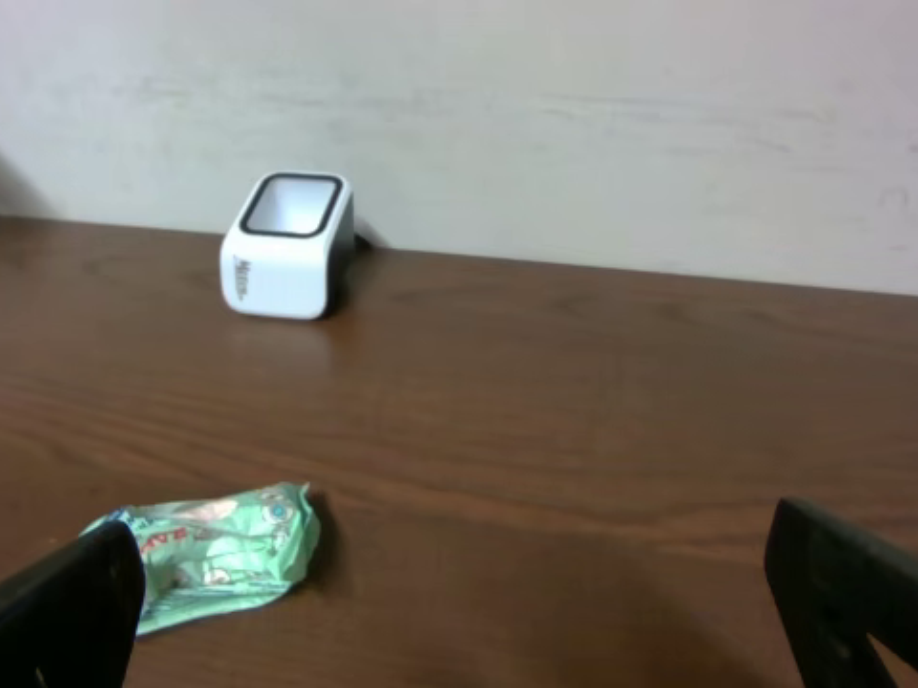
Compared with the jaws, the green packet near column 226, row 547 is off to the left.
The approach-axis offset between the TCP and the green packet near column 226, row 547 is 125 mm.
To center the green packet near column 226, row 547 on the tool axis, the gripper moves 89 mm left and 113 mm down.
